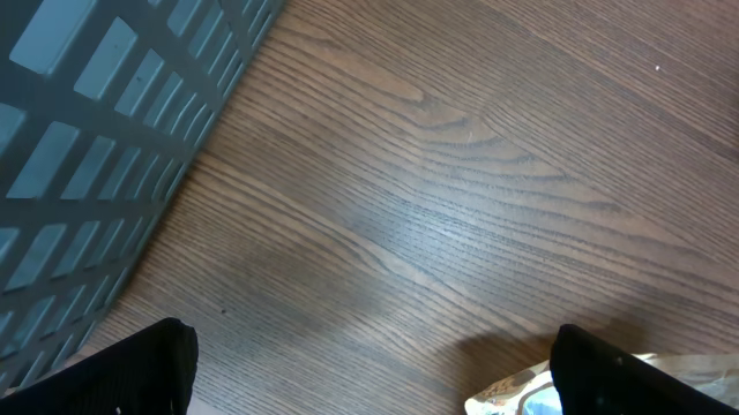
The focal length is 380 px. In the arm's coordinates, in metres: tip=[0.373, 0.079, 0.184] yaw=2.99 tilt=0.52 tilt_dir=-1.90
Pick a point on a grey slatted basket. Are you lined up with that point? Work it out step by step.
Grey slatted basket: pixel (106, 126)
Where the gripper would land: (343, 265)
Error right in the picture ~ -0.096 m
Error up in the picture ~ 0.066 m
Picture right, in the arm's axes = (cos(yaw), sin(yaw)) = (cos(2.99), sin(2.99)) = (-0.989, 0.151)
Picture up, in the arm's axes = (-sin(yaw), cos(yaw)) = (-0.151, -0.989)
Move = error right * picture right + error up * picture up = -0.096 * (-0.989, 0.151) + 0.066 * (-0.151, -0.989) = (0.085, -0.080) m
Goal = tip + move = (0.373, 0.079) + (0.085, -0.080) = (0.458, -0.001) m
Length of the move = sqrt(0.085**2 + (-0.080)**2) = 0.117 m
Lined up (within 0.02 m)? 0.117 >= 0.02, so no
